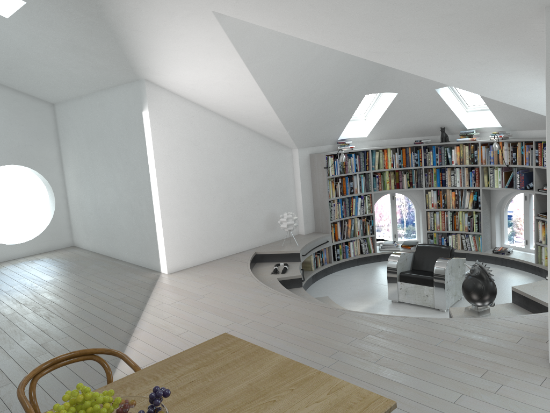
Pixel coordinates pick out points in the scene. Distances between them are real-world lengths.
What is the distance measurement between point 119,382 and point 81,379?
2.02m

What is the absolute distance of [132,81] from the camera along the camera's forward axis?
6.37 metres

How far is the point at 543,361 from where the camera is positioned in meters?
3.44

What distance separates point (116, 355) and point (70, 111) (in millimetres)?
6558

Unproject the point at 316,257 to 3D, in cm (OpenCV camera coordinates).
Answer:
(69, 108, 792)

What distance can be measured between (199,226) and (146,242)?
782 millimetres

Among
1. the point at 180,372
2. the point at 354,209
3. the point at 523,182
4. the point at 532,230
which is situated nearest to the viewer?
the point at 180,372

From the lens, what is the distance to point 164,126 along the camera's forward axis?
6.38 m

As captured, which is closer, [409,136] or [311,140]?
[311,140]

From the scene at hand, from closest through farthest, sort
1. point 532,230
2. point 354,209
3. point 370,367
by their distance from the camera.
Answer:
point 370,367 → point 354,209 → point 532,230

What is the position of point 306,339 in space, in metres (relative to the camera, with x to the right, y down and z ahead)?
(0.28, 1.27, 4.13)

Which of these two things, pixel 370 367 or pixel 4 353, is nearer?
pixel 370 367

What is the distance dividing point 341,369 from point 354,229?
504 centimetres

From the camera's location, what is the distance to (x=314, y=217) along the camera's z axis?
8.31 meters

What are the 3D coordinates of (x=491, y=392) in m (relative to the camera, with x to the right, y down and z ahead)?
(1.41, 1.31, 3.10)

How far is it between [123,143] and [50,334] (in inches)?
118

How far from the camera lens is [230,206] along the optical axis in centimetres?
720

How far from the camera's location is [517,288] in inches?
192

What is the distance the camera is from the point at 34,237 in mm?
8439

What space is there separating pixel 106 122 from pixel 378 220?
19.6 meters

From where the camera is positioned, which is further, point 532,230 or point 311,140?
point 532,230

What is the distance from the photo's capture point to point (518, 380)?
3.22 meters

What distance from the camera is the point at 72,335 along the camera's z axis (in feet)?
15.3
